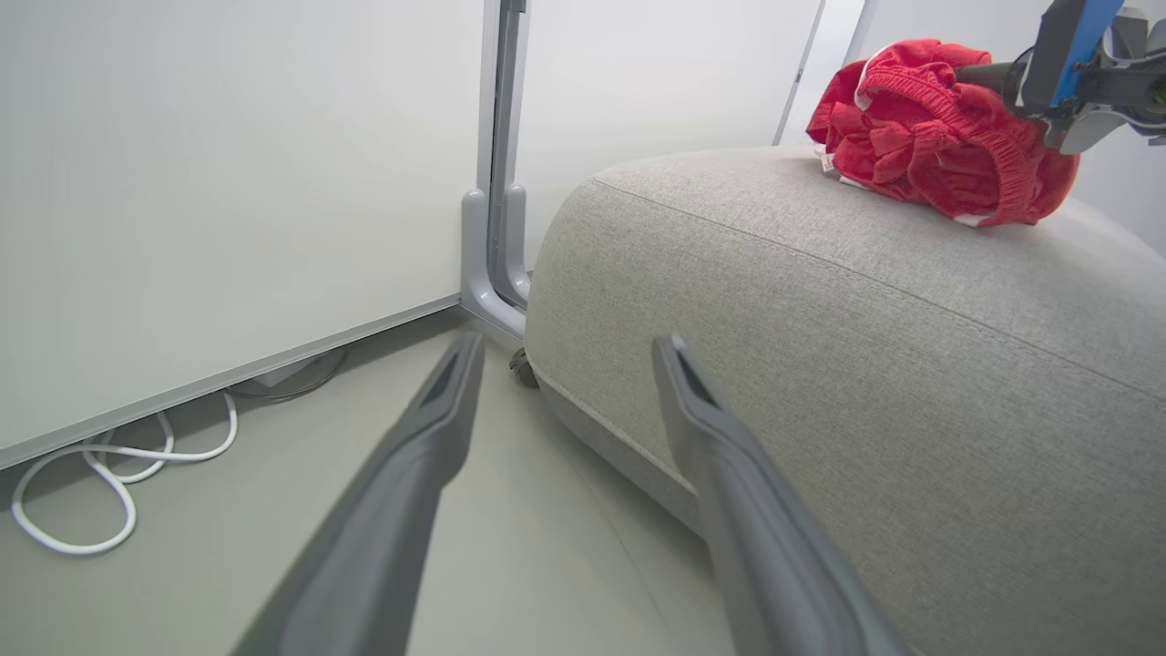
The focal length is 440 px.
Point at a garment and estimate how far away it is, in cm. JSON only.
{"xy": [921, 133], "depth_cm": 30.6}
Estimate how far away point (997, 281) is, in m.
0.26
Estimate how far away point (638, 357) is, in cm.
37.9
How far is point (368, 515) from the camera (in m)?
0.06
